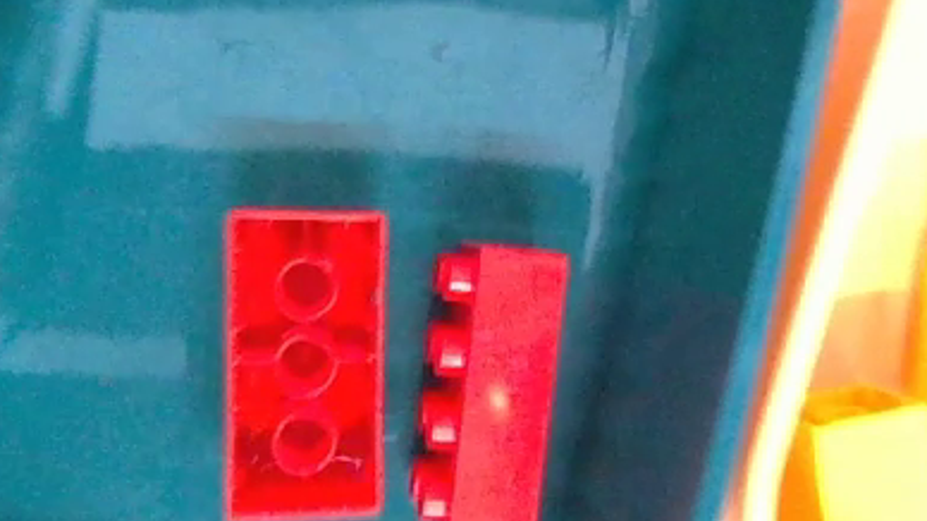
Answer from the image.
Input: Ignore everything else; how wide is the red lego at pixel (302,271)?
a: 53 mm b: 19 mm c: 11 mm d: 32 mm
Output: d: 32 mm
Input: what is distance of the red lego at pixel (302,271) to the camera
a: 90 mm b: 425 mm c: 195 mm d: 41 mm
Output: c: 195 mm
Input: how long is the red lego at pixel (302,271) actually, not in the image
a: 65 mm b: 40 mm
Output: a: 65 mm
